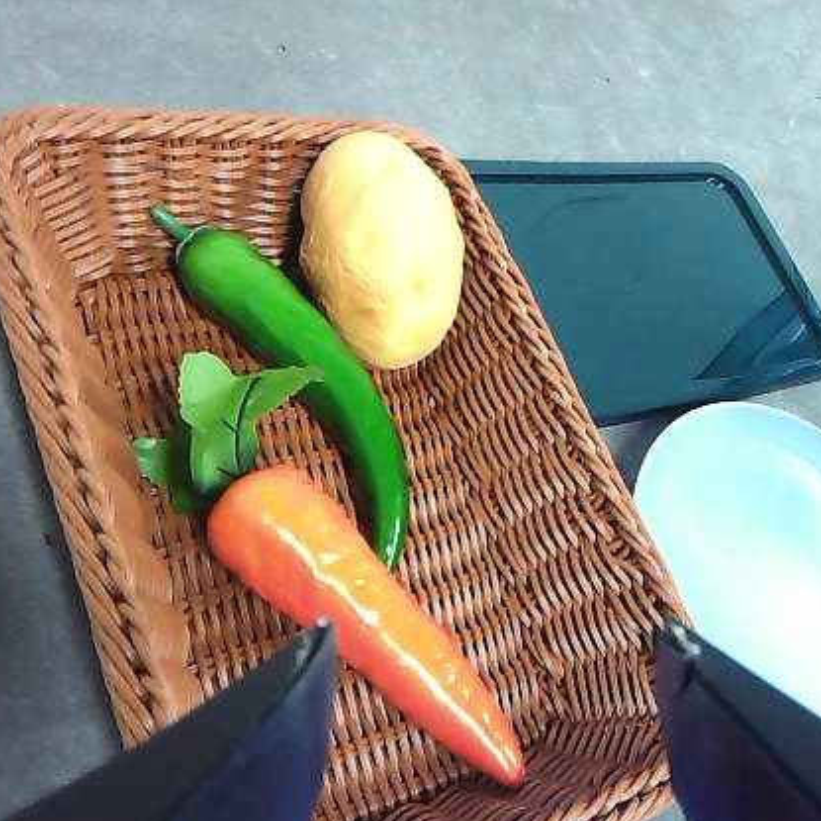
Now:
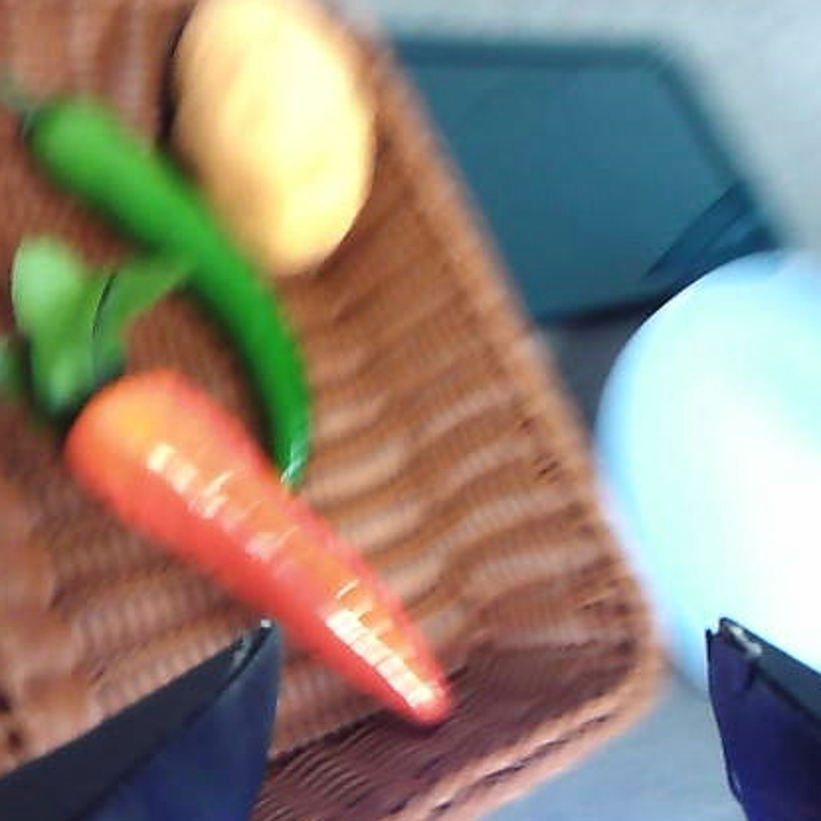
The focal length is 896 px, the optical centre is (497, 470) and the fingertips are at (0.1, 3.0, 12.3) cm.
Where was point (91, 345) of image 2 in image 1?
[236, 435]
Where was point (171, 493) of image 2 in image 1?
[293, 566]
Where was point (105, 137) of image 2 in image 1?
[245, 256]
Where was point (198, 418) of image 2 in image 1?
[317, 503]
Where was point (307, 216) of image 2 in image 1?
[412, 325]
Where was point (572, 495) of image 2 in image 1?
[644, 573]
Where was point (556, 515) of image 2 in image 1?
[630, 592]
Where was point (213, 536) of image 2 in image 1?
[327, 604]
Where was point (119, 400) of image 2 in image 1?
[255, 485]
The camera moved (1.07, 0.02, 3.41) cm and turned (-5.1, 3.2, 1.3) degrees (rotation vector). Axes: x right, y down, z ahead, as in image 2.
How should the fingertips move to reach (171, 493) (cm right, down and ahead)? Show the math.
Same point in image 1: (293, 566)
Lens distortion: small
Without the rotation = (293, 566) rotated by (5.1, -3.2, -1.3) degrees = (242, 492)
Disparity in x = 242 − 171 = 71 px
Pixels from centre = 242 − 497 = -255 px
Depth = (focal length × move right − pixels from centre × move ahead) / disparity = (896 × 1.07 − (-255) × 3.41) / 71 = (958.72 − (-869.55)) / 71 = 1828.27 / 71 = 25.8 cm
Right of the camera = (x − centre x) × depth / focal length = (171 − 497) × 25.8 / 896 = -9.4 cm
Down from the camera = (y − centre y) × depth / focal length = (493 − 470) × 25.8 / 896 = 0.7 cm
Offset = (right, down, depth) − fingertips = (-9.4, 0.7, 25.8) − (0.1, 3.0, 12.3) = (-9.5, -2.3, 13.5) cm
Is that point where the fingertips would close? no
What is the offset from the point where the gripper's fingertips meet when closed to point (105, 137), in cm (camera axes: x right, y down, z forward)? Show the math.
Same point in image 1: (245, 256)
Lens distortion: small
Without the rotation = (245, 256) rotated by (5.1, -3.2, -1.3) degrees = (177, 172)
Disparity in x = 177 − 105 = 72 px
Pixels from centre = 177 − 497 = -320 px
Depth = (focal length × move right − pixels from centre × move ahead) / disparity = (896 × 1.07 − (-320) × 3.41) / 72 = (958.72 − (-1091.2)) / 72 = 2049.92 / 72 = 28.5 cm
Right of the camera = (x − centre x) × depth / focal length = (105 − 497) × 28.5 / 896 = -12.5 cm
Down from the camera = (y − centre y) × depth / focal length = (137 − 470) × 28.5 / 896 = -10.6 cm
Offset = (right, down, depth) − fingertips = (-12.5, -10.6, 28.5) − (0.1, 3.0, 12.3) = (-12.6, -13.6, 16.2) cm
Is that point where the fingertips would close? no
